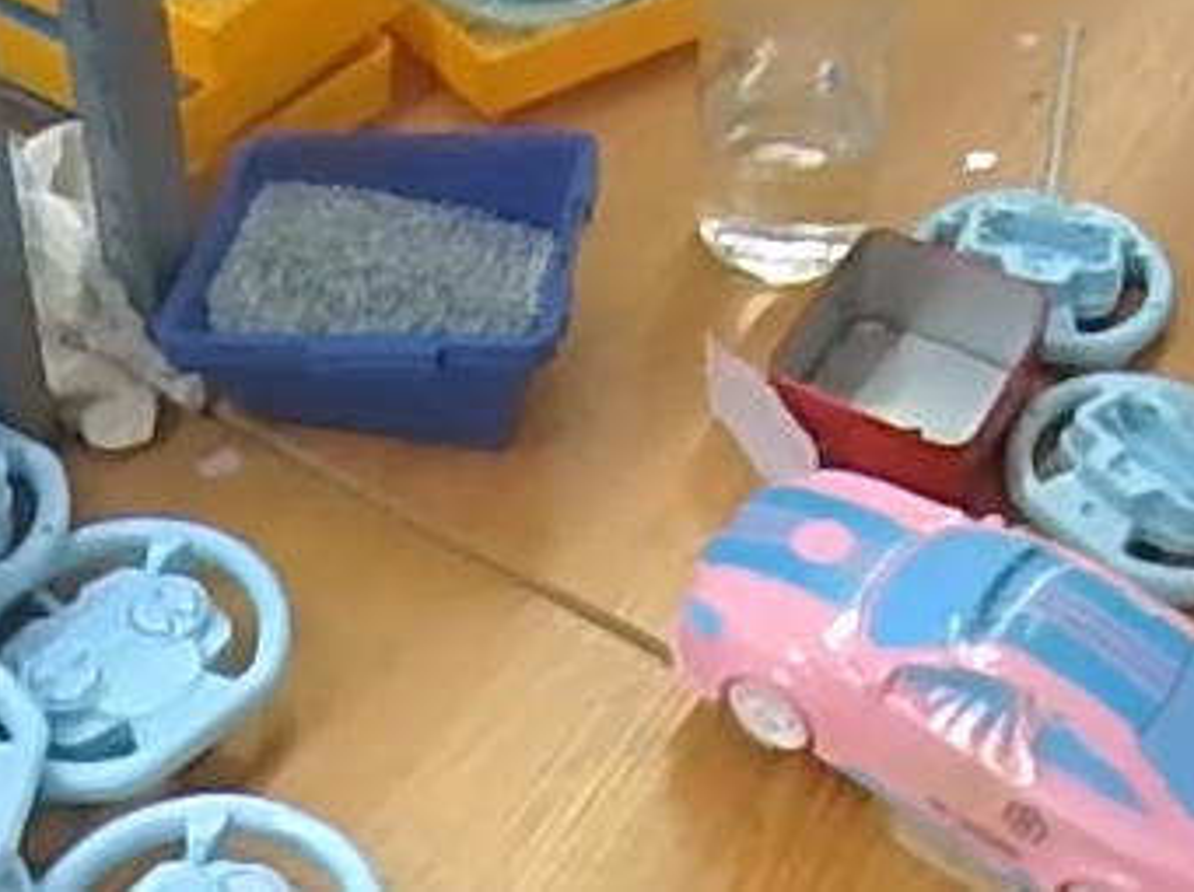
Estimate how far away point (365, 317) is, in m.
0.685
